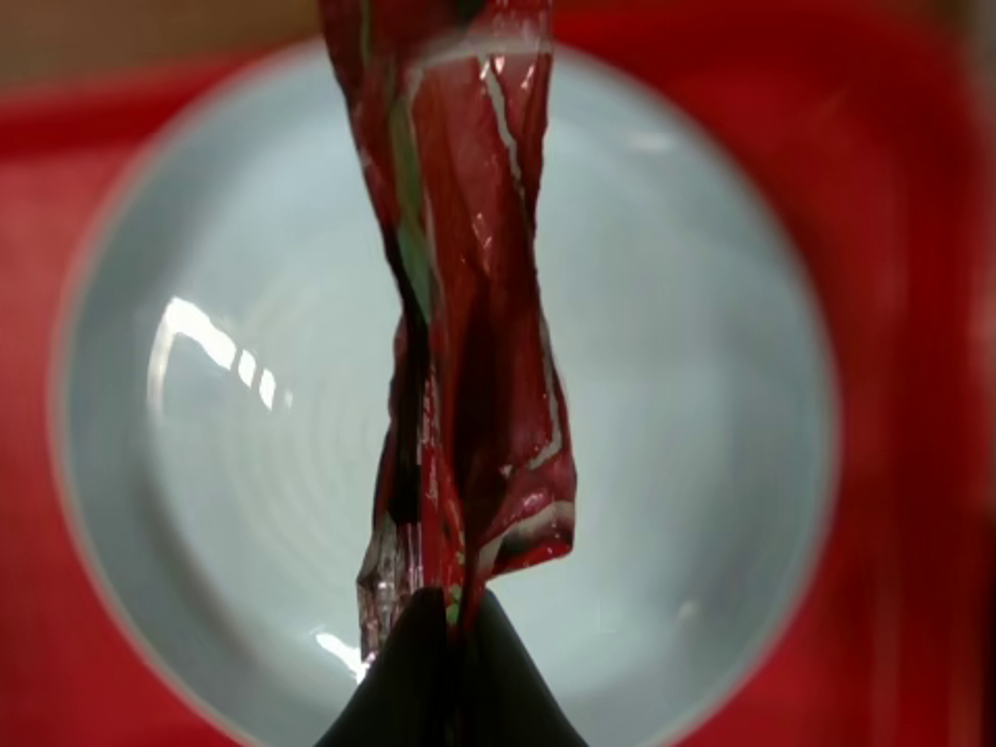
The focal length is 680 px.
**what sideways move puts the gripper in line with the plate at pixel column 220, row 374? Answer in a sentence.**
Measured sideways from the fingers, the position of the plate at pixel column 220, row 374 is 57 millimetres to the left.

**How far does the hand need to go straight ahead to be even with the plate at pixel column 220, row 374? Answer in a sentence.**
Measured along the approach axis, the fingertips are short of the plate at pixel column 220, row 374 by 78 millimetres.

